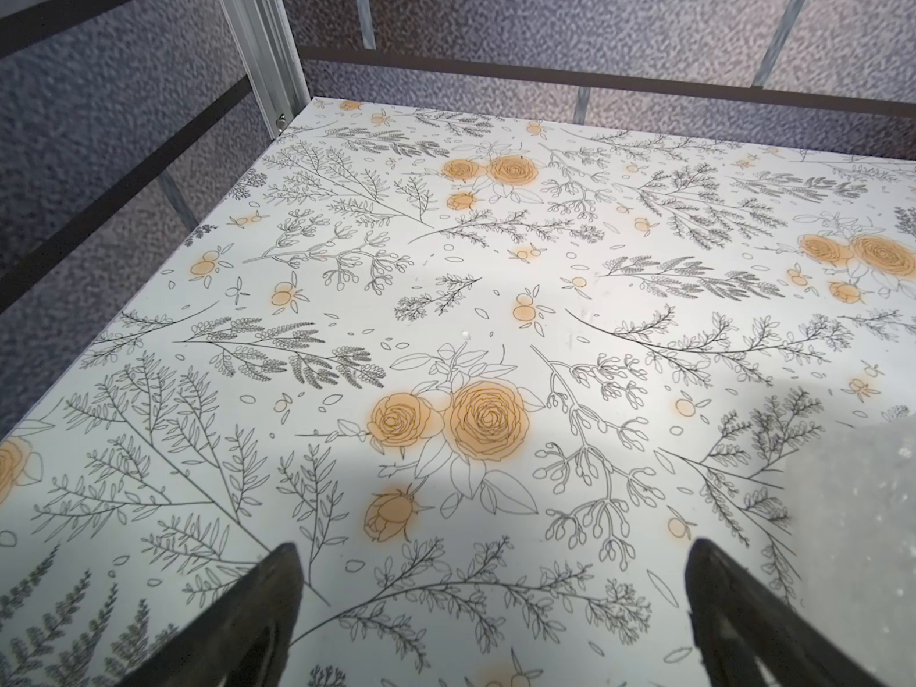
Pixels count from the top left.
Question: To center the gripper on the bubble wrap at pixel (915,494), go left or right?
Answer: For the bubble wrap, it's right.

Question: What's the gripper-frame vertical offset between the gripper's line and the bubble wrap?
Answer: It's 0.1 cm up.

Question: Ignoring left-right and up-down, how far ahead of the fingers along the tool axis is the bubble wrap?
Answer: Close to 1.7 cm.

